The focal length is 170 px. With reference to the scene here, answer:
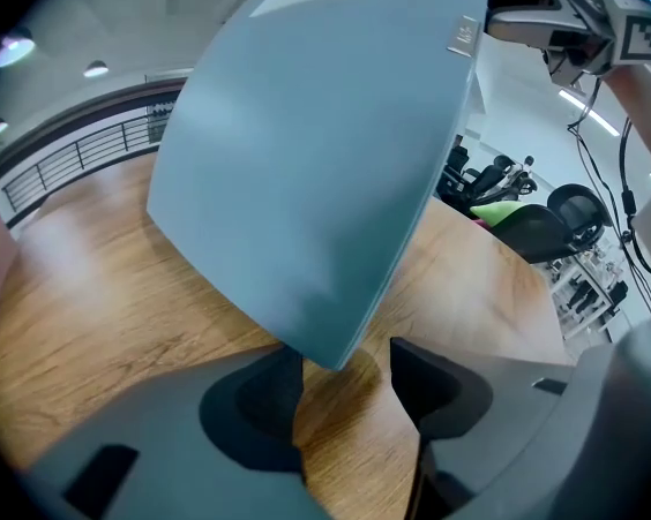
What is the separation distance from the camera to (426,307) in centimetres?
14.8

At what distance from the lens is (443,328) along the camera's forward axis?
0.133 meters

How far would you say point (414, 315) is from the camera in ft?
0.461

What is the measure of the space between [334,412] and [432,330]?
0.340 feet

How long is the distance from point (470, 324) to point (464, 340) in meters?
0.024

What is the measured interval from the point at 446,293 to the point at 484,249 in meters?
0.206

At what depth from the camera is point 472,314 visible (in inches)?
5.73

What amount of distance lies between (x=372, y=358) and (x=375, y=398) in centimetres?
2.8

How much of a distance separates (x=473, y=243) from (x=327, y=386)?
346 mm

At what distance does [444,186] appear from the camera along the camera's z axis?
135.0cm

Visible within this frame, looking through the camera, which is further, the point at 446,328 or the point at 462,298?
the point at 462,298

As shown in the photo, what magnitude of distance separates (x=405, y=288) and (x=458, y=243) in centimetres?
18.4

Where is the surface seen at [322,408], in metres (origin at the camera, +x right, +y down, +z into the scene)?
(-0.004, 0.089, 0.087)

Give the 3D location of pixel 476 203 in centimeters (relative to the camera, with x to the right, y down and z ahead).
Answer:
(134.3, -51.0, 119.4)

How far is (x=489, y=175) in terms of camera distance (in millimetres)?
1137

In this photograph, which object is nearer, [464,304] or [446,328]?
[446,328]

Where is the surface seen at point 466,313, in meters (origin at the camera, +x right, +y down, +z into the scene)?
(0.147, 0.058, 0.146)

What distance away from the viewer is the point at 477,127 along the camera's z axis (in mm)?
2437

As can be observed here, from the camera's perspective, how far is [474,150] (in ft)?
9.035

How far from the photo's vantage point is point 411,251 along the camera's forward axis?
21.1cm
